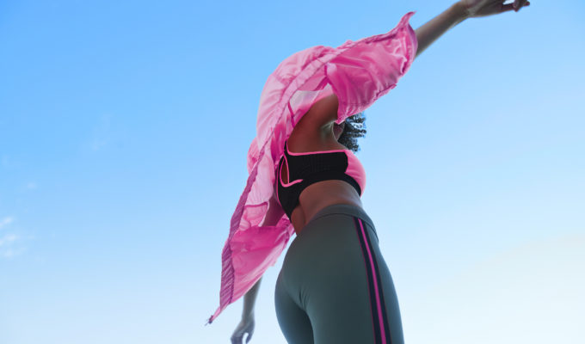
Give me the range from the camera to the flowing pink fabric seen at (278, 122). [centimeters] about 187 cm
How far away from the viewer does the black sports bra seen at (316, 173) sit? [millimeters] about 1734 mm
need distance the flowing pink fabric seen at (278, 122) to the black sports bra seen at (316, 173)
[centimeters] about 24 cm
